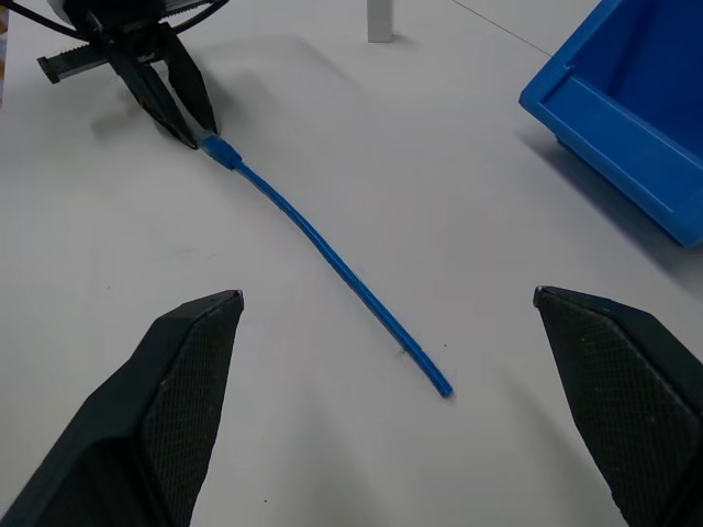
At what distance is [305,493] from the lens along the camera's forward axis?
147 mm

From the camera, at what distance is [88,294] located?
20.7cm

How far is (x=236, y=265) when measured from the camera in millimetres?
215

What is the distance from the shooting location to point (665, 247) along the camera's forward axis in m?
0.219

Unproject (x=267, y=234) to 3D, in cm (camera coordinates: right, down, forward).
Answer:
(-4.1, -1.5, 22.6)

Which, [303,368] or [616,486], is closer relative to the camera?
[616,486]

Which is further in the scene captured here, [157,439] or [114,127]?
[114,127]

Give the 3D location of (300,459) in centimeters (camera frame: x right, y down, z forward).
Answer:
(-1.6, 7.0, 15.4)

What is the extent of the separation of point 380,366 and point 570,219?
0.136 m

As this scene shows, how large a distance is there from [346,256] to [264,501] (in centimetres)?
11.4

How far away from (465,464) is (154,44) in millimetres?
297

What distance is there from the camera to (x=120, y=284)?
0.688 ft

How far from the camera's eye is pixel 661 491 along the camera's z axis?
6.2cm

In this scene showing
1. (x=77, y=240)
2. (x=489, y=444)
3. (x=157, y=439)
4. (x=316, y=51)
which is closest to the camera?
(x=157, y=439)

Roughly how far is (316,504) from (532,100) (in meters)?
0.223

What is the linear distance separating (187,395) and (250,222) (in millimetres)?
170

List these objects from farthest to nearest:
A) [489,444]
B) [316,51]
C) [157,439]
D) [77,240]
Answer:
[316,51], [77,240], [489,444], [157,439]

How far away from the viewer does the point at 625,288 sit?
20.4 cm

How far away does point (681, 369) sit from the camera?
6.4cm

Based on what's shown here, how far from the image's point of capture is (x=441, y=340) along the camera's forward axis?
0.186m

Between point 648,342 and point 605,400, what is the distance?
0.52 inches

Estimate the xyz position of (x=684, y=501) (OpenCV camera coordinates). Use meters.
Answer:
(0.047, 0.033, 0.059)

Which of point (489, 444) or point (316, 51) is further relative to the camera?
point (316, 51)
